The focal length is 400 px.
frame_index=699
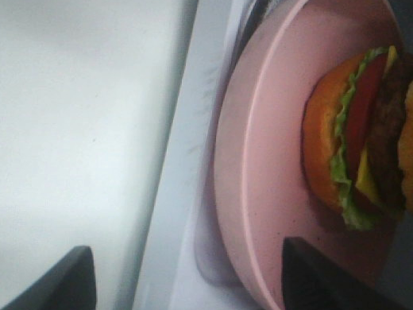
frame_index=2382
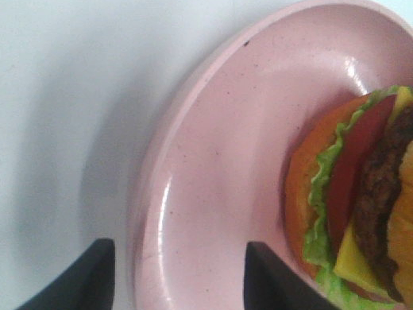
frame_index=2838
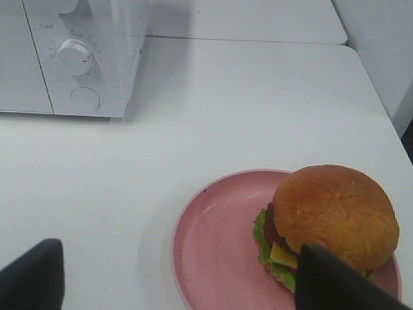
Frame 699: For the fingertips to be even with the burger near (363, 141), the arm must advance 13 cm.
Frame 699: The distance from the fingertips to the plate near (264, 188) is 14 cm.
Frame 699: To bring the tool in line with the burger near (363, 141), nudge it right.
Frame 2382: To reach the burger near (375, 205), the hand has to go right.
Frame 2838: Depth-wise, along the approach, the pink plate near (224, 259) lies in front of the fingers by 22 cm.
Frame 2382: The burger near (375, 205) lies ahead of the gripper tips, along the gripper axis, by 4 cm.
